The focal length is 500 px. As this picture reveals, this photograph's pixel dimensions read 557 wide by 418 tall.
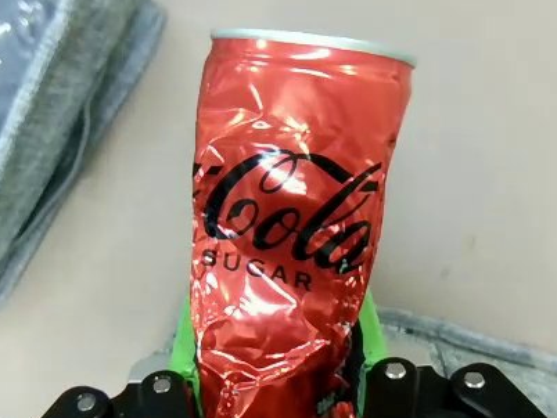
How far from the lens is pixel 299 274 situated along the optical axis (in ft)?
0.36

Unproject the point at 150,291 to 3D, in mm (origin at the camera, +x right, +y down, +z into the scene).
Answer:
(-74, 48, 281)

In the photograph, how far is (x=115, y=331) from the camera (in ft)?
0.93

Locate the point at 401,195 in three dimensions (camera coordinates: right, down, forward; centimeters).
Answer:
(6.9, -0.7, 27.8)

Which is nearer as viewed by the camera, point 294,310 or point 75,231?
point 294,310

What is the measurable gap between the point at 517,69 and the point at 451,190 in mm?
84

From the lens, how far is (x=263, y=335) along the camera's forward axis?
0.372ft

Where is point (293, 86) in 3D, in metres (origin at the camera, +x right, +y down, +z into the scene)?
(0.003, -0.025, 0.102)

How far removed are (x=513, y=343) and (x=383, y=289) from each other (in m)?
0.10

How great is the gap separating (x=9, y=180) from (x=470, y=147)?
23.9 centimetres

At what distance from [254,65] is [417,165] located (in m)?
0.19

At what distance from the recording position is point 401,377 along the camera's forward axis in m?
0.11

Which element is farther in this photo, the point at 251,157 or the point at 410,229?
the point at 410,229

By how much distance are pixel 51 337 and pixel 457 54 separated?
0.972 ft

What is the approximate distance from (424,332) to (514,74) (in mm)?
164

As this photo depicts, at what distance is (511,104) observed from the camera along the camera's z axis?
27.2 cm

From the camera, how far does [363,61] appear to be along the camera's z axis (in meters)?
0.10

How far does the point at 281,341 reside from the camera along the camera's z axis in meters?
0.11

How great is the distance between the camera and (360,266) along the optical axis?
11.5cm

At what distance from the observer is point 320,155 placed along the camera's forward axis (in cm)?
10.4
